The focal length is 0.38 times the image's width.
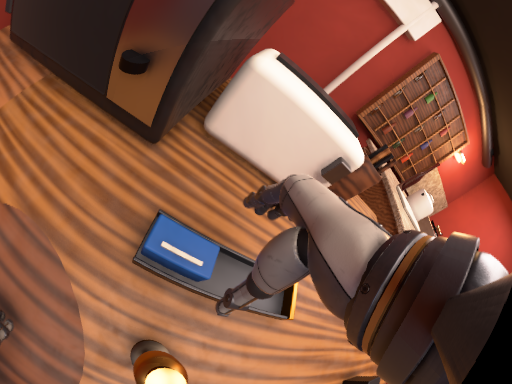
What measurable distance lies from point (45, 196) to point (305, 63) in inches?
77.16

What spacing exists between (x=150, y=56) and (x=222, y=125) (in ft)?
0.703

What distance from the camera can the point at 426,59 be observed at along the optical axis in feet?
3.329

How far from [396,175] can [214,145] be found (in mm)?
2629

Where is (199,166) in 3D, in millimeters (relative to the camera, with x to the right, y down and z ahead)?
(-112, -51, 373)

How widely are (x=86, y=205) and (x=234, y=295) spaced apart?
247 millimetres

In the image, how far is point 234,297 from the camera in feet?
0.425

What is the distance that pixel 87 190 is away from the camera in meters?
0.214

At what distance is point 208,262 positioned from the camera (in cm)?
23.9

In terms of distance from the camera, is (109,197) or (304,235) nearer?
(304,235)

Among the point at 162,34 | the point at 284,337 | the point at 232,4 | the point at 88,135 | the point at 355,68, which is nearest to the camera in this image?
the point at 232,4

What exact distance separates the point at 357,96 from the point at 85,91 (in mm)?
2066

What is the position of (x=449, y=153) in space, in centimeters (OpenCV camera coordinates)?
(242.1, -48.2, 154.5)

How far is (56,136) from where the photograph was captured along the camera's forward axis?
0.646 ft

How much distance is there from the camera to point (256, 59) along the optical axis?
0.286 meters

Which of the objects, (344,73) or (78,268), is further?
(344,73)

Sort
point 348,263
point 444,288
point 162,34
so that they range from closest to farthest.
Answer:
point 444,288 → point 348,263 → point 162,34

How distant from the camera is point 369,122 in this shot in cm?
168.8

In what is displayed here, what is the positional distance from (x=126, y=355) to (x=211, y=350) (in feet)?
0.410

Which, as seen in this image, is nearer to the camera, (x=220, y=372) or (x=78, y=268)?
(x=78, y=268)

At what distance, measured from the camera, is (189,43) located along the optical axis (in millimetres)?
181

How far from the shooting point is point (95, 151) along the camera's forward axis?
244 millimetres

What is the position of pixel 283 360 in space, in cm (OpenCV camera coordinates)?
(5.2, 31.6, 26.7)
